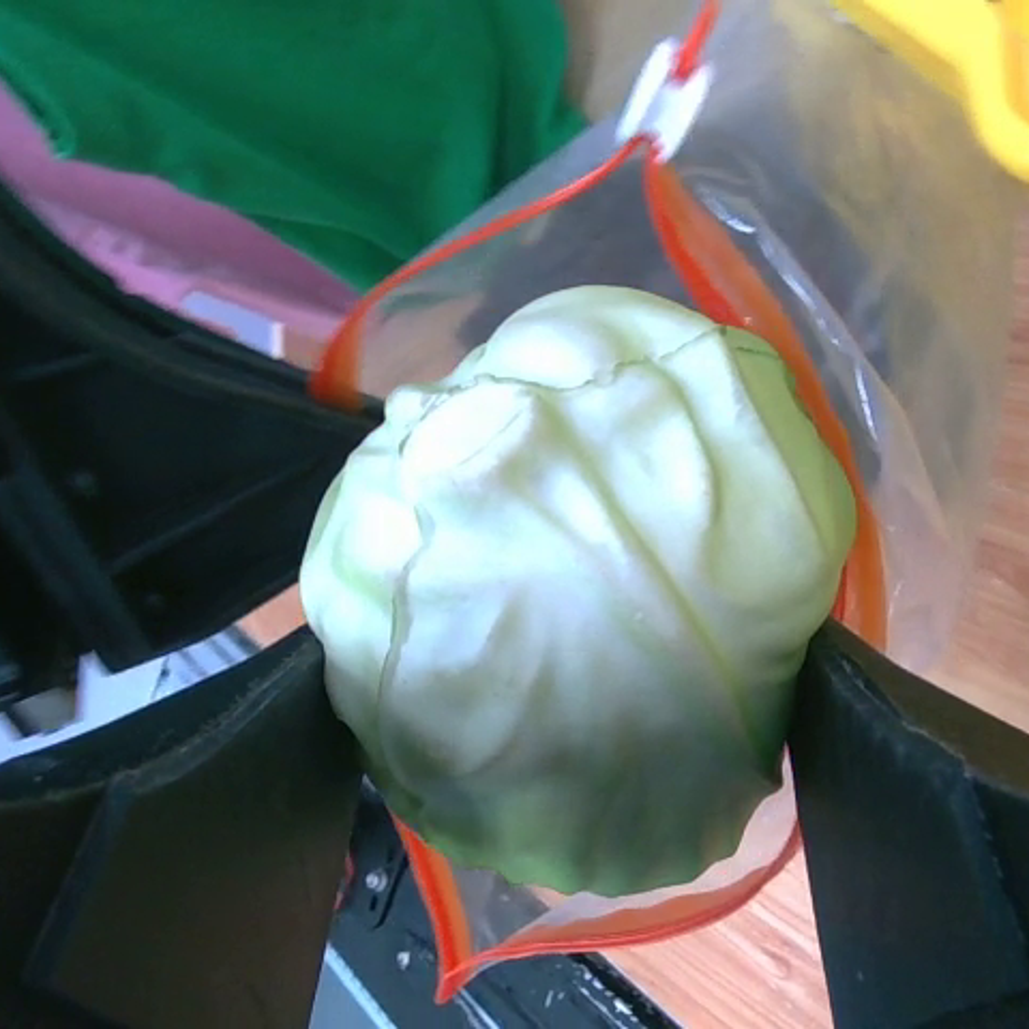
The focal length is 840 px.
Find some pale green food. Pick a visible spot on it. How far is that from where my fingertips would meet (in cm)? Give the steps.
Where the fingertips would meet: at (581, 619), depth: about 14.9 cm
Pale green food: at (582, 579), depth: about 10.2 cm
Ahead = object depth - fingertip depth = 10.2 - 14.9 = -4.7 cm
Right of the fingertips: about 0.2 cm
Down from the fingertips: about -1.1 cm
Straight-line distance = sqrt(ahead^2 + right^2 + down^2) = sqrt((-4.7)^2 + 0.2^2 + (-1.1)^2) = 4.8 cm
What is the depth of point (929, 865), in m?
0.078
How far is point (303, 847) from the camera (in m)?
0.109
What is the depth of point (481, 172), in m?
0.515
